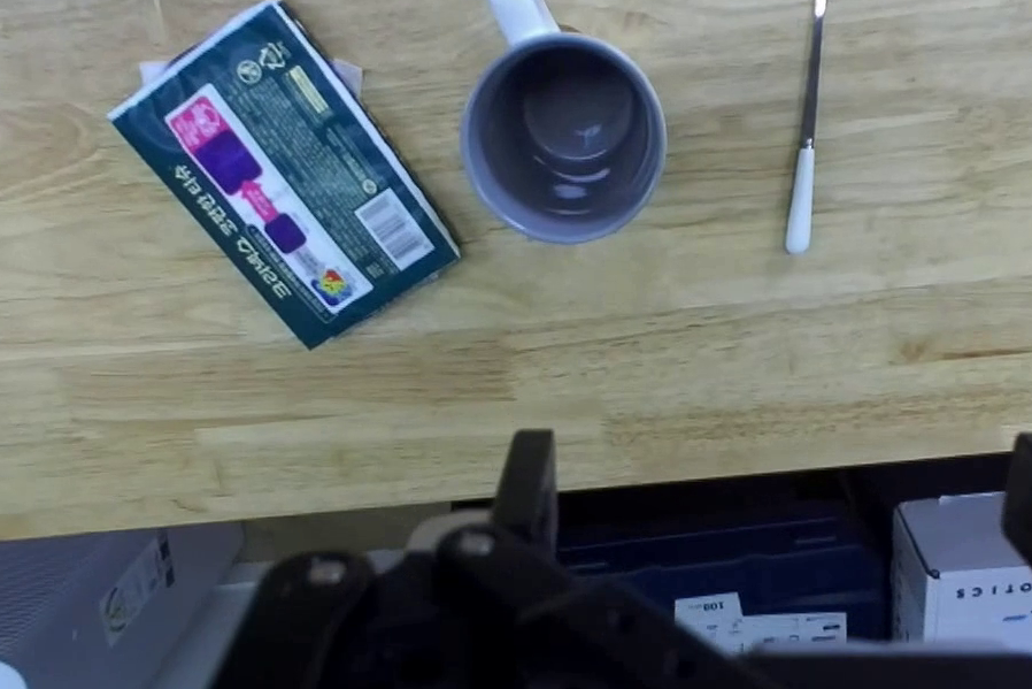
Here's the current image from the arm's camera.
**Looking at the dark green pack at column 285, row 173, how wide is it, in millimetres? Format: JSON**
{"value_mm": 110}

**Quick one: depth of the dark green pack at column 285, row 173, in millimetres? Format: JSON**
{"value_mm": 443}

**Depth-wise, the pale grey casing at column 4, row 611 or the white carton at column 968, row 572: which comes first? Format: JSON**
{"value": "white carton"}

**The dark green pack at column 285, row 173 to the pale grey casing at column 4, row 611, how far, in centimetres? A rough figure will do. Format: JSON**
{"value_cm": 84}

